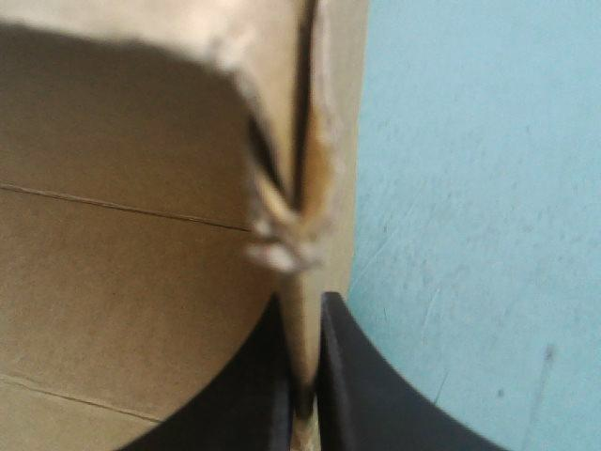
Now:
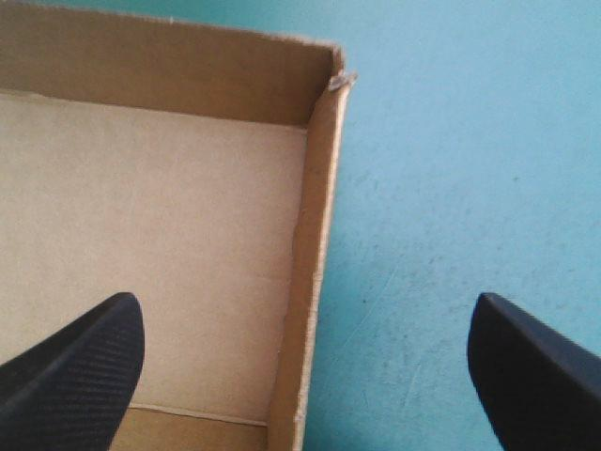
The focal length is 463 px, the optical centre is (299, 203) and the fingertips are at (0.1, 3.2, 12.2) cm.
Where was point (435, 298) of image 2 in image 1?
[453, 228]
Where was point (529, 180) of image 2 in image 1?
[540, 129]
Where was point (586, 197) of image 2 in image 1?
[593, 145]
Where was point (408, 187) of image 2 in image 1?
[428, 132]
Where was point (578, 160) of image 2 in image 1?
[584, 114]
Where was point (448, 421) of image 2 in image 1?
[467, 340]
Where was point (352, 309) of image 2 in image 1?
[373, 236]
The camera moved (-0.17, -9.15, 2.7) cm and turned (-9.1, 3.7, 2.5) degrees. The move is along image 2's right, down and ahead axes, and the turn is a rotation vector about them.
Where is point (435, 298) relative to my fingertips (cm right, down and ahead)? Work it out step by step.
In image 1: (453, 228)
Lens distortion: small
Corrected for the turn = (453, 228) rotated by (9.1, -3.7, -2.5) degrees = (420, 148)
Disparity in y = 148 - 298 = -150 px
Pixels from centre = 148 - 203 = -55 px
Depth = (focal length · move down - pixels from centre · move ahead) / disparity = (463 · (-9.15) - (-55) · 2.7) / (-150) = (-4236.45 - (-148.5)) / (-150) = -4087.95 / (-150) = 27.3 cm
Right of the camera = (x - centre x) · depth / focal length = (435 - 299) · 27.3 / 463 = 8.0 cm
Down from the camera = (y - centre y) · depth / focal length = (298 - 203) · 27.3 / 463 = 5.6 cm
From the fingertips = (right, down, depth) - fingertips = (8.0, 5.6, 27.3) - (0.1, 3.2, 12.2) = (7.9, 2.4, 15.1) cm
Would closing now pinch that exact spot? no
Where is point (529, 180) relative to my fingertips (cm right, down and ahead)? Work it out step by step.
In image 1: (540, 129)
Lens distortion: small
Corrected for the turn = (540, 129) rotated by (9.1, -3.7, -2.5) degrees = (507, 44)
Disparity in y = 44 - 180 = -136 px
Pixels from centre = 44 - 203 = -159 px
Depth = (focal length · move down - pixels from centre · move ahead) / disparity = (463 · (-9.15) - (-159) · 2.7) / (-136) = (-4236.45 - (-429.3)) / (-136) = -3807.15 / (-136) = 28.0 cm
Right of the camera ≈ 13.7 cm
Down from the camera ≈ -1.4 cm
From the fingertips = (right, down, depth) - fingertips = (13.7, -1.4, 28.0) - (0.1, 3.2, 12.2) = (13.6, -4.6, 15.8) cm
Would closing now pinch that exact spot? no
